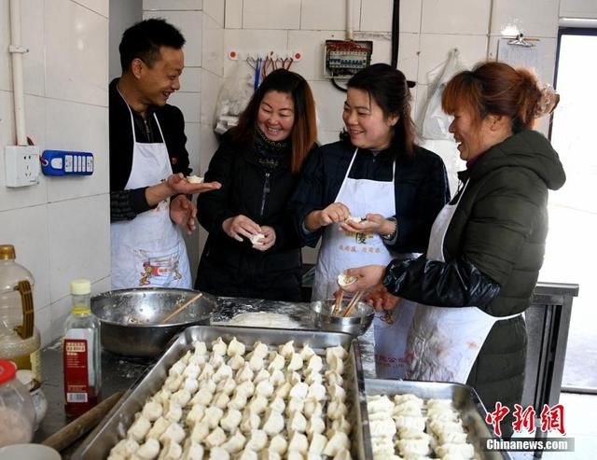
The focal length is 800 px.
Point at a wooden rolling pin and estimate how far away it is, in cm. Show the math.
Pixel: (81, 424)
Opposite edges: (49, 446), (121, 395)
Span in the image = sqrt((121 - 49)^2 + (446 - 395)^2) = 88 px
True span: about 18.5 cm
Distance = focal length * true span / span in the image = 800 * 18.5 / 88 = 168.2 cm
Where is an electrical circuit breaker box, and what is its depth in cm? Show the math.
Pixel: (346, 57)
Opposite edges: (324, 65), (372, 48)
Span in the image = sqrt((372 - 324)^2 + (65 - 48)^2) = 51 px
True span: about 22.6 cm
Distance = focal length * true span / span in the image = 800 * 22.6 / 51 = 354.5 cm
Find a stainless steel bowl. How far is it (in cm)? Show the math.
Pixel: (145, 317)
Opposite edges: (102, 326), (216, 304)
Span in the image = sqrt((216 - 102)^2 + (326 - 304)^2) = 116 px
True span: about 31.6 cm
Distance = focal length * true span / span in the image = 800 * 31.6 / 116 = 217.9 cm
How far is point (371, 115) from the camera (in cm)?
251.0
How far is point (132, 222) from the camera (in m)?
2.642
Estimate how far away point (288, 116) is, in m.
2.676
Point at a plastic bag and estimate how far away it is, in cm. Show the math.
Pixel: (434, 102)
Opposite edges: (430, 138), (455, 49)
Span in the image = sqrt((455 - 430)^2 + (138 - 49)^2) = 92 px
True span: about 40.4 cm
Distance = focal length * true span / span in the image = 800 * 40.4 / 92 = 351.3 cm
